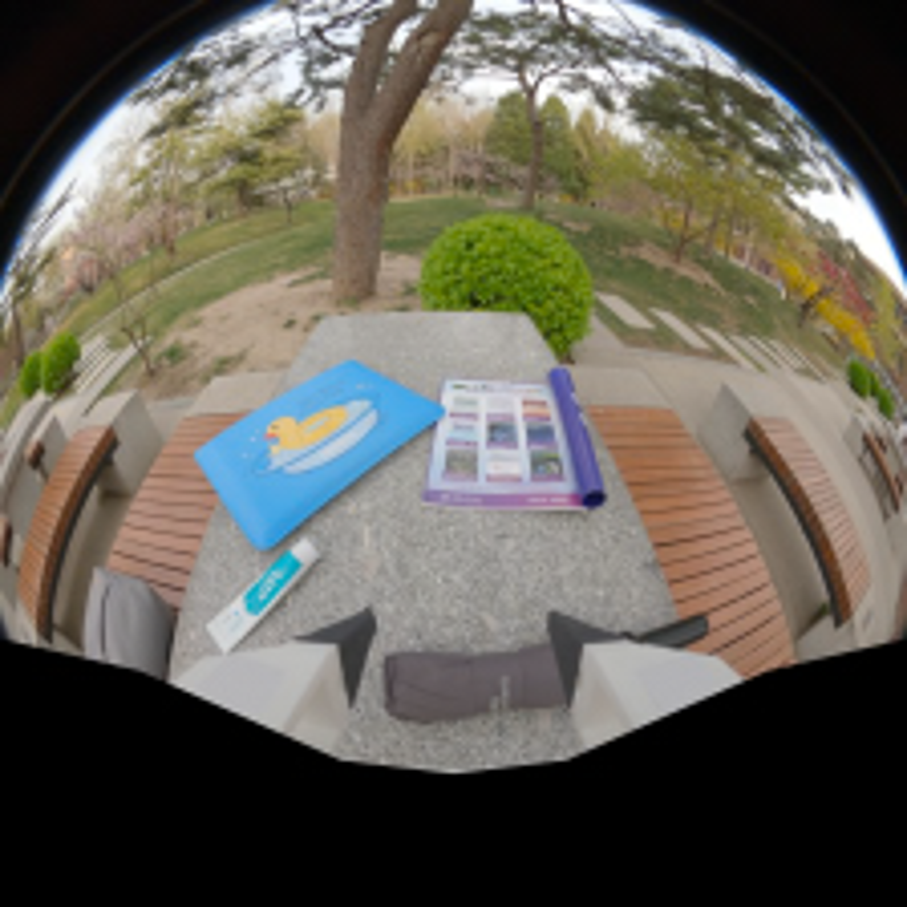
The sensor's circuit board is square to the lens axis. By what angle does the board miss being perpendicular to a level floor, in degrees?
43
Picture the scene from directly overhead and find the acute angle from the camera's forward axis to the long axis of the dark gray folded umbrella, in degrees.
84
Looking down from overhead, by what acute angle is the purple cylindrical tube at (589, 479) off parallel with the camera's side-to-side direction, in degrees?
86
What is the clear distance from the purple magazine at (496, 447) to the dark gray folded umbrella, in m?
0.19
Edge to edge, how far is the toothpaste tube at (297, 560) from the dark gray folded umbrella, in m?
0.14
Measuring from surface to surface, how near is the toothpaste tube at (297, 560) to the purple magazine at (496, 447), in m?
0.15
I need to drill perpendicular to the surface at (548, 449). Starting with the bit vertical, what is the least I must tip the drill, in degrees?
3
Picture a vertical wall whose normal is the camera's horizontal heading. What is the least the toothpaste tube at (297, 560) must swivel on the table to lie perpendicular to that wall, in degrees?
41
